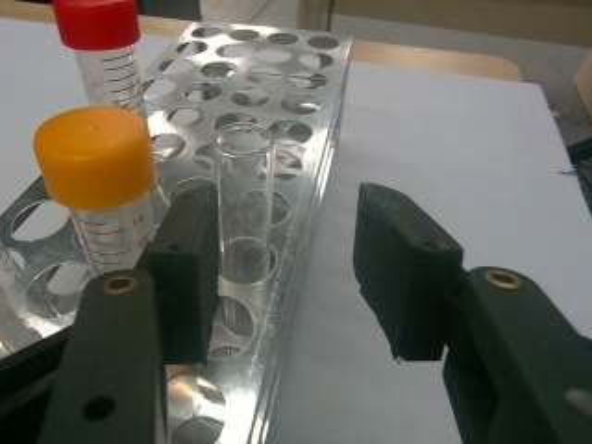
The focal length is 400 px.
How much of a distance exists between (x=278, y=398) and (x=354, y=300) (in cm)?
6.2

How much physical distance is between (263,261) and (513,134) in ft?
0.901

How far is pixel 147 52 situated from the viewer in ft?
1.241

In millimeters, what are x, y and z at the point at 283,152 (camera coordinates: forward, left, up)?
(159, 5, 27)

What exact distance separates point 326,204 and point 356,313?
7.7 centimetres

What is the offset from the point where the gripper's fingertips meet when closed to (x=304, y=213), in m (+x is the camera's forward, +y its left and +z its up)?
(0.025, -0.004, 0.009)

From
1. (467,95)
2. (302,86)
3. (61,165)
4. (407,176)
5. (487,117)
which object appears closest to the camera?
(61,165)

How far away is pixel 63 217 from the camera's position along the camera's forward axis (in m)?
0.136

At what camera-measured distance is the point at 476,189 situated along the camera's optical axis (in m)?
0.270

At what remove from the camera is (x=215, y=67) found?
0.208 metres

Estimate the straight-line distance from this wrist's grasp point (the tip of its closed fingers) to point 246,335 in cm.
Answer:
2.7

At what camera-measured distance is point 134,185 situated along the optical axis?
0.073 m

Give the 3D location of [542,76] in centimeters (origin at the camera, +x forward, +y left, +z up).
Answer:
(184.4, -106.7, 63.2)

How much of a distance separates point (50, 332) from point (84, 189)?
0.051 m

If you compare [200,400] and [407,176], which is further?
[407,176]

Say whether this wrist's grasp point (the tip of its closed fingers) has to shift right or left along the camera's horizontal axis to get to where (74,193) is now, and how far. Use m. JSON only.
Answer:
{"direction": "left", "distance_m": 0.038}

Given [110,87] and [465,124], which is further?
[465,124]

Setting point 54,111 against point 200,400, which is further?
point 54,111

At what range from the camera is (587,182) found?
146.8cm

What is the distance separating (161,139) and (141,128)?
0.094 m

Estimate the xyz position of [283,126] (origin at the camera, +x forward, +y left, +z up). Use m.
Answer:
(0.172, 0.005, 0.041)

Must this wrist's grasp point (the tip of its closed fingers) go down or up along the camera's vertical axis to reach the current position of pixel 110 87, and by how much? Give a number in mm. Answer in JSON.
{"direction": "up", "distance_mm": 45}

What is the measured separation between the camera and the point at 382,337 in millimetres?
190

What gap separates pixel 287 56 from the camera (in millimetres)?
220

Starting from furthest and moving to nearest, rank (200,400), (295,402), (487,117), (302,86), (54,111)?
(487,117) > (54,111) > (302,86) > (295,402) > (200,400)

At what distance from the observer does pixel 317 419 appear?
0.532ft

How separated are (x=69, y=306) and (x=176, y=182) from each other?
0.184 ft
